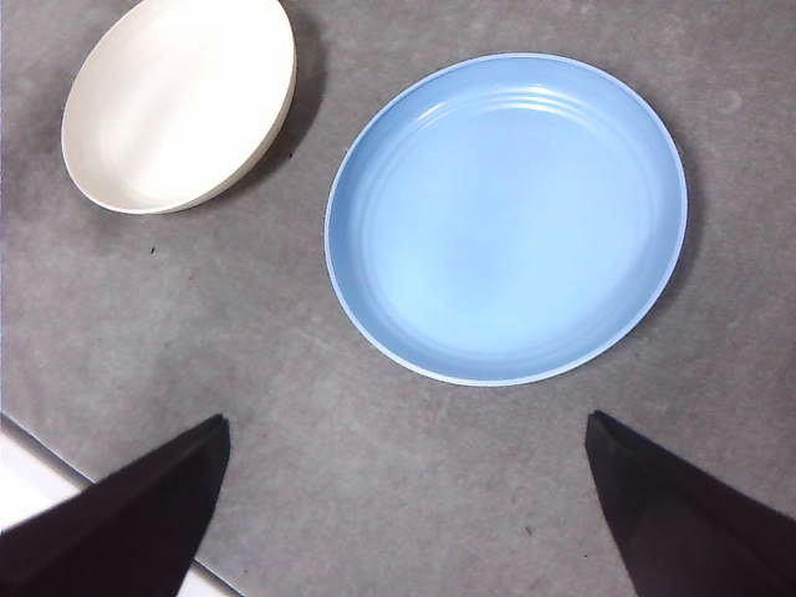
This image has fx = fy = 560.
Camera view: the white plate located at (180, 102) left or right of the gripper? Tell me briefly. Left, I think.
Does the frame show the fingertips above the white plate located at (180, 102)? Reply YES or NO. NO.
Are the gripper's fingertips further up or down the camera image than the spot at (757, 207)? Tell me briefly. In the camera image, the gripper's fingertips appear further down.
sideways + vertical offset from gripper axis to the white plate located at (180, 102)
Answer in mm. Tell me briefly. The gripper should go 175 mm left and 55 mm up.
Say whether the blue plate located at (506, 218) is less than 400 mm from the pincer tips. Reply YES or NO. YES
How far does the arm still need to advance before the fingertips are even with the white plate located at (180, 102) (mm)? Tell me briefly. Approx. 355 mm.
